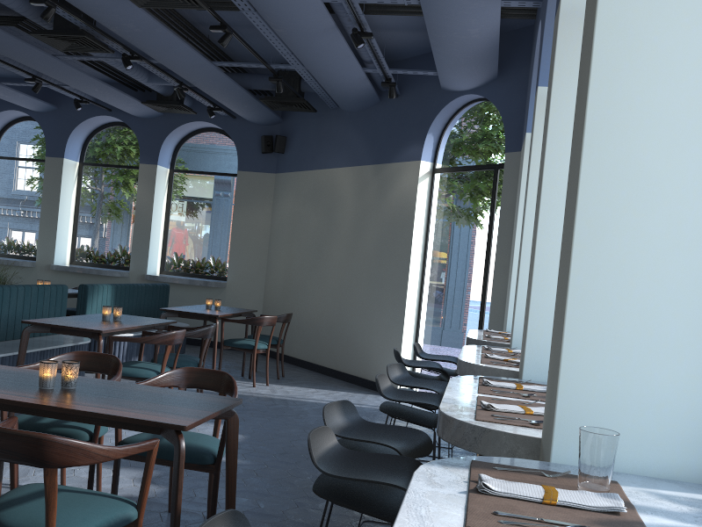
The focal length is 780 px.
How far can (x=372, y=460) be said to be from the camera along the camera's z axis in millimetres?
2733

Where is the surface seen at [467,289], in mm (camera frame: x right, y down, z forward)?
(1235, 275, 8318)

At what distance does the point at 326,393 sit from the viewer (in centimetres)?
853

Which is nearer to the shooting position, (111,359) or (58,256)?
(111,359)

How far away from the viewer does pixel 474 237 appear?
8.31m

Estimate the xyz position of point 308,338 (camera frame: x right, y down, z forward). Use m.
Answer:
(-0.57, 1.01, 10.40)

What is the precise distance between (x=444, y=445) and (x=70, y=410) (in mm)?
4120

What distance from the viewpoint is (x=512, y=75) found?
25.4 feet

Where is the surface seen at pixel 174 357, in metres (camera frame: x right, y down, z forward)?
(-1.53, 0.82, 6.69)

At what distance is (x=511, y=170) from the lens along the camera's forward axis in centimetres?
766

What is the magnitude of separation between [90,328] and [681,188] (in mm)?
4939

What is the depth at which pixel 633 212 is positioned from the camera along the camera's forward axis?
6.12ft

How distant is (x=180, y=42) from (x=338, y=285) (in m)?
3.69

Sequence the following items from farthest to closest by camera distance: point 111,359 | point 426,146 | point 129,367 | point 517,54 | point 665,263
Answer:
point 426,146
point 517,54
point 129,367
point 111,359
point 665,263

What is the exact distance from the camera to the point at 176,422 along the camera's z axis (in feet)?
9.78

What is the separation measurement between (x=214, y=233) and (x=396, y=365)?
7790mm

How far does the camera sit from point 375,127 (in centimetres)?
956

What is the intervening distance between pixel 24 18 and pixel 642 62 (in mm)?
8182

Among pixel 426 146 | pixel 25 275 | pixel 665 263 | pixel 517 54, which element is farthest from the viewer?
pixel 25 275

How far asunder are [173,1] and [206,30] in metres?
2.65

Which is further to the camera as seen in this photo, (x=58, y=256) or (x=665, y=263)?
(x=58, y=256)

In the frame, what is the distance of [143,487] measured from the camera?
2.84 meters

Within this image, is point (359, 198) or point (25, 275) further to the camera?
point (25, 275)
